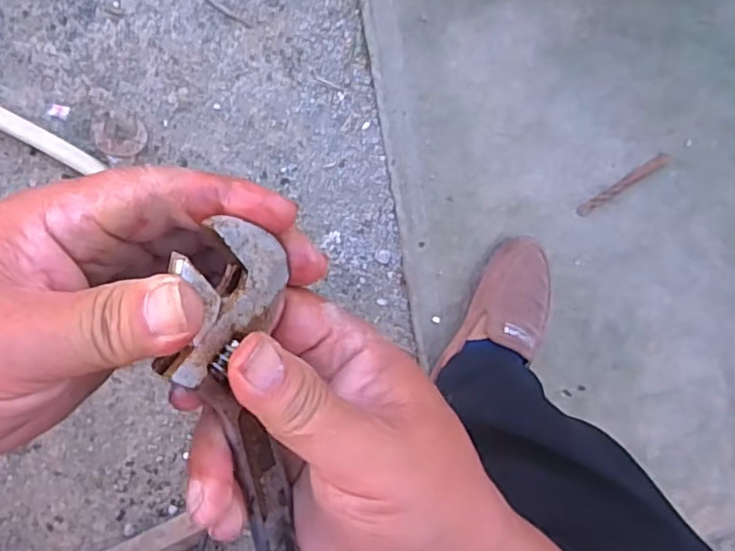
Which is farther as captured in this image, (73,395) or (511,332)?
(511,332)

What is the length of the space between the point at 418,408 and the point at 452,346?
0.537 meters

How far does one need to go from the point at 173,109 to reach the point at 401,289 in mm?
332

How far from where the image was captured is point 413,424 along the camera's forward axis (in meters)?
0.208

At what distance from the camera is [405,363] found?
0.756 ft

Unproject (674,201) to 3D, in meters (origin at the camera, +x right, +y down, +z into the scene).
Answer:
(0.373, -0.094, 0.834)

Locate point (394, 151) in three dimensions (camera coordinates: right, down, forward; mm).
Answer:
(27, -143, 724)

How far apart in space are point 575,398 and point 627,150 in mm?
307

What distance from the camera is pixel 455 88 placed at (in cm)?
73.0

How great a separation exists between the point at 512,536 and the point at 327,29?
60.8 centimetres

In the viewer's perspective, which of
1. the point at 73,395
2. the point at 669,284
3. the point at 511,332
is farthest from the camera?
the point at 669,284

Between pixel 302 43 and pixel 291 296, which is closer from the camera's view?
pixel 291 296

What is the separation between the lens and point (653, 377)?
844 millimetres

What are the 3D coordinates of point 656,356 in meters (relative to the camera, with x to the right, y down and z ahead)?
(0.350, 0.099, 0.838)

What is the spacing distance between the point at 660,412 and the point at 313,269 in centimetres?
76.6

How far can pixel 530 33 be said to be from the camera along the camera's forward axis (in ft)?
2.466

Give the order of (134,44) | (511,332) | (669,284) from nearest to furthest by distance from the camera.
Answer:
(134,44) < (511,332) < (669,284)

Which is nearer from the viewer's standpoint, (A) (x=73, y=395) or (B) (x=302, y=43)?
(A) (x=73, y=395)

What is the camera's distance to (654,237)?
83.5 centimetres

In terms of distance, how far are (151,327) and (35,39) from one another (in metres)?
0.586

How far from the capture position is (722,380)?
87.1cm

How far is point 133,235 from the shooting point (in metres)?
0.195

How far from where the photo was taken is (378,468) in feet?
0.644
